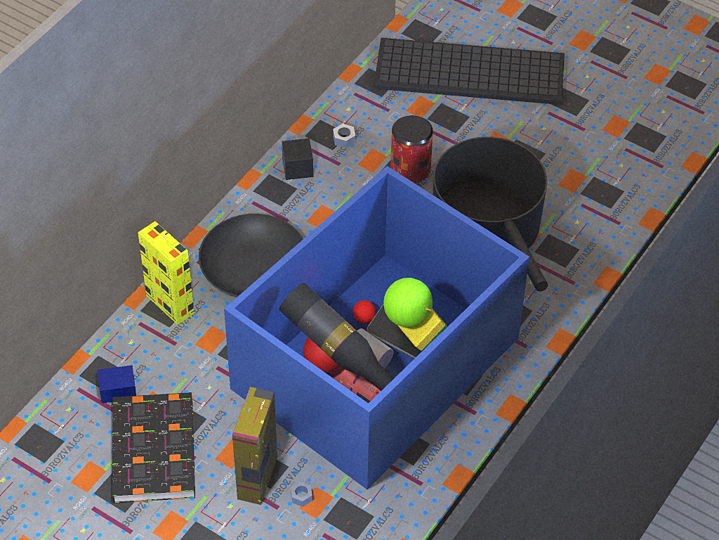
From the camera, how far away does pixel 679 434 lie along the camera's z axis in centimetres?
372.3

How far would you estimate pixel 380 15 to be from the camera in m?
4.118

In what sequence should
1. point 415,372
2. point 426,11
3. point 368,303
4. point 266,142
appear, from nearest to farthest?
point 415,372
point 368,303
point 426,11
point 266,142

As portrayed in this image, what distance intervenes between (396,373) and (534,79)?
732mm

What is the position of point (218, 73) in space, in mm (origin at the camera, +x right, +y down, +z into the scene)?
(-277, -386, 3569)

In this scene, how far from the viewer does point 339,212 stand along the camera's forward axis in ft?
9.792

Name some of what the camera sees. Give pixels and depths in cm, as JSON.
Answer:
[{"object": "pot", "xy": [496, 190], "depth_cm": 330.5}]

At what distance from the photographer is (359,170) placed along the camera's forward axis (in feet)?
10.952

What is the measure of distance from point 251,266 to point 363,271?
0.197 metres

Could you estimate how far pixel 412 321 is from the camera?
2951 millimetres

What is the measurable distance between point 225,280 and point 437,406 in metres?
0.460

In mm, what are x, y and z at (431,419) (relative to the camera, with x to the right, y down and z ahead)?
(118, 244, 2973)

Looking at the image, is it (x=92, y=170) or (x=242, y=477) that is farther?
(x=92, y=170)

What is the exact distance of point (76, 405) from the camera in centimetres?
300.6

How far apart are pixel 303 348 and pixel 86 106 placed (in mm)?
620

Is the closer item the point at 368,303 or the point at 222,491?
the point at 222,491

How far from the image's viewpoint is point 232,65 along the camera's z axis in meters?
3.603

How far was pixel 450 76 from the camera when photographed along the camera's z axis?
346.8 cm
